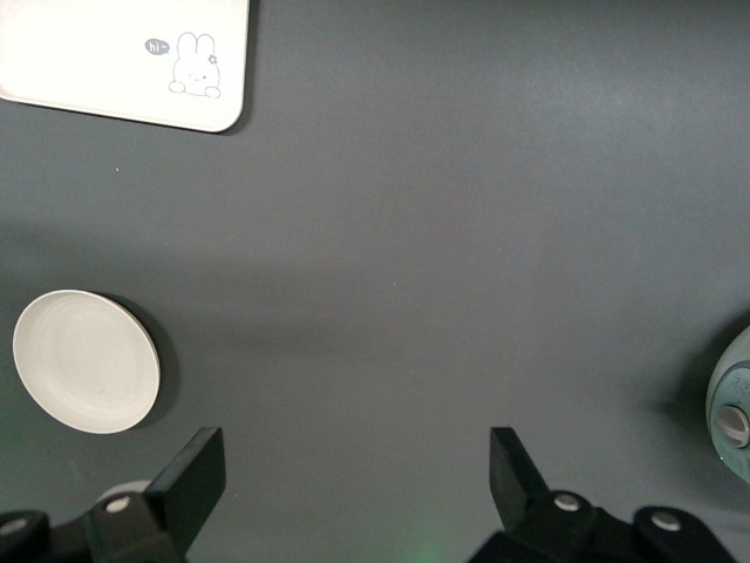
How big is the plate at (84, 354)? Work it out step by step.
Actual size ≈ 19.7 cm
Opposite edges: (30, 304), (142, 416)
Apparent size = √((142 − 30)² + (416 − 304)²) = 158 px
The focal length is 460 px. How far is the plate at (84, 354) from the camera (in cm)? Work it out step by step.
Depth = focal length × actual size ÷ apparent size = 460 × 19.7 ÷ 158 = 57.4 cm
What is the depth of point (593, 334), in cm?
51.8
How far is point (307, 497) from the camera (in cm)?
62.0
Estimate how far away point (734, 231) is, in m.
0.472
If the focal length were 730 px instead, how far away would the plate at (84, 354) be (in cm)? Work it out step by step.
Depth = focal length × actual size ÷ apparent size = 730 × 19.7 ÷ 158 = 91.0 cm
